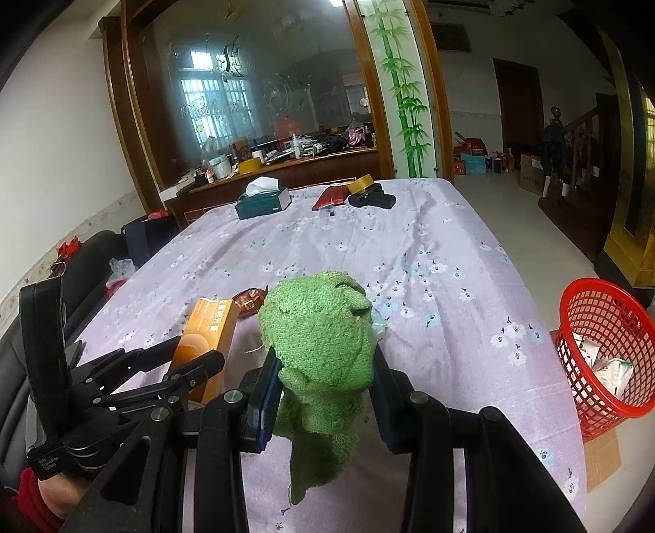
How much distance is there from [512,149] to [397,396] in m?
4.894

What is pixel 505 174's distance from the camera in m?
2.934

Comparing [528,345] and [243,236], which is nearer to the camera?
[528,345]

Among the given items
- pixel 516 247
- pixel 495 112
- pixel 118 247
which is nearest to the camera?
pixel 118 247

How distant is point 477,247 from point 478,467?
37.2 centimetres

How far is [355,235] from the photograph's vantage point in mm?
462

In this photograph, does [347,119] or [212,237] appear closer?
[212,237]

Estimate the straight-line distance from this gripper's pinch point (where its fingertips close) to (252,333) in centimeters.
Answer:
20.1

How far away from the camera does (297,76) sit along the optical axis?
82.0cm

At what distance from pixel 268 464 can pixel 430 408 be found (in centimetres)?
16.9

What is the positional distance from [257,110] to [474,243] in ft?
3.628

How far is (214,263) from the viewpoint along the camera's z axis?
0.489 metres

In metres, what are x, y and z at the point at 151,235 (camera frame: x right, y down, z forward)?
(-0.932, -0.258, 1.120)

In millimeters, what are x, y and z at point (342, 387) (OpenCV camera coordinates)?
(8, 44, 100)

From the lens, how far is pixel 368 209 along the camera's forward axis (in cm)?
56.2

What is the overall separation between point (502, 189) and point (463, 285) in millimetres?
3270

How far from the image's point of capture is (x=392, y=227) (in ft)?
1.509

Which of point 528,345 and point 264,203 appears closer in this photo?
point 528,345

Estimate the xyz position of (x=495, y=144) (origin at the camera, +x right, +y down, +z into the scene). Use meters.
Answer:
(2.932, -2.364, 3.028)

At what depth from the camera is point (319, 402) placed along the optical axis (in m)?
0.104

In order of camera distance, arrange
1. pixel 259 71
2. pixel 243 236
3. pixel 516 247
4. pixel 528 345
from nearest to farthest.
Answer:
pixel 528 345, pixel 243 236, pixel 259 71, pixel 516 247

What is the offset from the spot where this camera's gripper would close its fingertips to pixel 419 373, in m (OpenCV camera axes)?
(0.088, 0.046, 0.080)

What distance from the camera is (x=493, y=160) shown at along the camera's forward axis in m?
2.956

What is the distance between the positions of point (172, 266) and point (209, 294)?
252 millimetres

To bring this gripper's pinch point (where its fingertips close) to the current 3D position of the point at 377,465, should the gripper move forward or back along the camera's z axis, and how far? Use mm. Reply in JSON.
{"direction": "forward", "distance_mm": 22}

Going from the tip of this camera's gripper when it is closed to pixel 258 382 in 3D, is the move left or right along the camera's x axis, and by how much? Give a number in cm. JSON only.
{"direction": "left", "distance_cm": 2.5}

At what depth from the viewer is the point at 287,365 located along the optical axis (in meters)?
0.109
